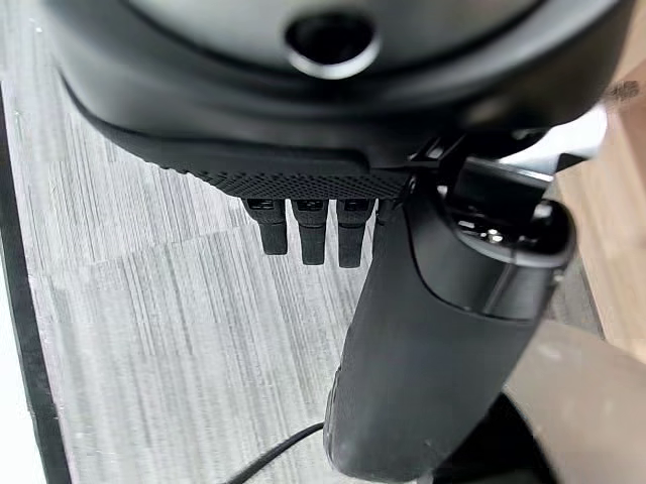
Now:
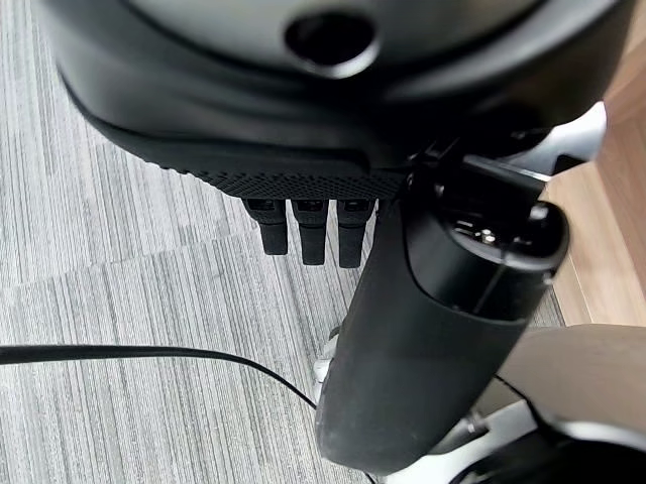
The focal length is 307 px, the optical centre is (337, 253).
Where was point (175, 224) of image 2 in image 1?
[226, 207]
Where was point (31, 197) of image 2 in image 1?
[96, 183]
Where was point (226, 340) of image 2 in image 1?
[276, 312]
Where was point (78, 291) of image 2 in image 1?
[144, 269]
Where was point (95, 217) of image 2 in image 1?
[155, 201]
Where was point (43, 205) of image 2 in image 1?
[108, 191]
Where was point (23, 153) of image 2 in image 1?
[85, 143]
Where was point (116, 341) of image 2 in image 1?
[181, 312]
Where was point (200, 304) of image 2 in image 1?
[252, 279]
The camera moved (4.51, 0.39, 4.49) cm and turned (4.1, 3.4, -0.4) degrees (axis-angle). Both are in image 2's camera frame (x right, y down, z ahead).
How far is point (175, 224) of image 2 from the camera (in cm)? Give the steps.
Same point in image 1: (226, 207)
Lens distortion: small
Corrected for the turn = (226, 207) rotated by (-4.1, -3.4, 0.4) degrees = (206, 228)
Disparity in x = 206 - 175 = 31 px
Pixels from centre = 206 - 337 = -131 px
Depth = (focal length · move right - pixels from centre · move ahead) / disparity = (307 · 4.51 - (-131) · 4.49) / 31 = (1384.57 - (-588.19)) / 31 = 1972.76 / 31 = 63.6 cm
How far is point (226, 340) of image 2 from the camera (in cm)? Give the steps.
Same point in image 1: (276, 312)
Lens distortion: small
Corrected for the turn = (276, 312) rotated by (-4.1, -3.4, 0.4) degrees = (255, 336)
Disparity in x = 255 - 226 = 29 px
Pixels from centre = 255 - 337 = -82 px
Depth = (focal length · move right - pixels from centre · move ahead) / disparity = (307 · 4.51 - (-82) · 4.49) / 29 = (1384.57 - (-368.18)) / 29 = 1752.75 / 29 = 60.4 cm
